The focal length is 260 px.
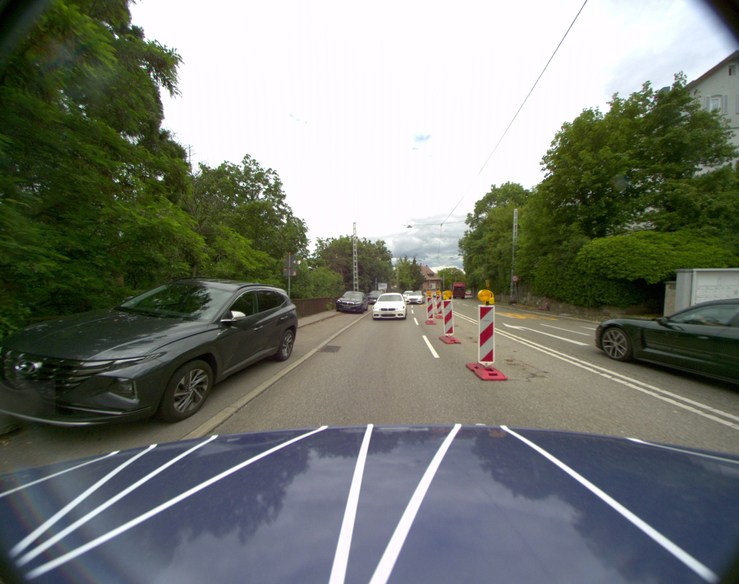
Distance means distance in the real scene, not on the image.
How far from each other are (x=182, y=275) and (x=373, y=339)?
19.3 ft

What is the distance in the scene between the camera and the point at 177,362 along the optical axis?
2878mm

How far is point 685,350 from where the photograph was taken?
4167 mm

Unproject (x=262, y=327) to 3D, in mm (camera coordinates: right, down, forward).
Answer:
(-1969, 592, 4697)

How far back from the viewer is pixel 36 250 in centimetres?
356

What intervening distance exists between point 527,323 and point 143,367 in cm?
1431

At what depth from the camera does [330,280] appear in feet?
82.5

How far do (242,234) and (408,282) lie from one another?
47914 millimetres

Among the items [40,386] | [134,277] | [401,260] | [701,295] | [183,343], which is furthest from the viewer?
[401,260]

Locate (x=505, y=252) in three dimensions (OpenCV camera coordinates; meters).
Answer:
(13.57, -4.28, 26.15)

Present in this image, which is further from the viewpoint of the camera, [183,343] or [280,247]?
[280,247]

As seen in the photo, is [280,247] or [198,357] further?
[280,247]

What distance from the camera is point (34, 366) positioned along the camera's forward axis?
7.81ft

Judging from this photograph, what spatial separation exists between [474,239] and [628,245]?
39294 mm

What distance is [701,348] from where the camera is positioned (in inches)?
157

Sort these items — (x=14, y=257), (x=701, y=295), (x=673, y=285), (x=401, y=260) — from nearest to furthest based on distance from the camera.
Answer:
(x=14, y=257)
(x=701, y=295)
(x=673, y=285)
(x=401, y=260)

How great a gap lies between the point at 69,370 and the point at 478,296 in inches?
1995

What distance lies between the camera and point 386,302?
1601cm

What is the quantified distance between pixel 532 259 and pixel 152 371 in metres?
24.6

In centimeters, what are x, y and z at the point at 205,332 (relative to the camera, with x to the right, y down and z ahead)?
(-222, 51, 348)

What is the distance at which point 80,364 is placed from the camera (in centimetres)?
245

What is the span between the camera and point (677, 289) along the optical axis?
10755mm

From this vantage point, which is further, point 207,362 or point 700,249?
point 700,249
